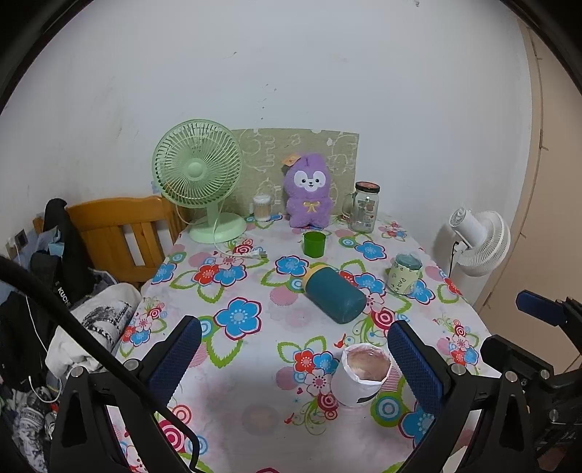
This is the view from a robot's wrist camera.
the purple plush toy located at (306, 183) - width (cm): 12.5
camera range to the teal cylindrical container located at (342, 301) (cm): 35.0
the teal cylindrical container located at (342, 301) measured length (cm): 11.8
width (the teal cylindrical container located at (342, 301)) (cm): 6.6
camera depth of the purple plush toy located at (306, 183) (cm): 61.9
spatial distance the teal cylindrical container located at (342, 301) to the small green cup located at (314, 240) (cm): 23.6
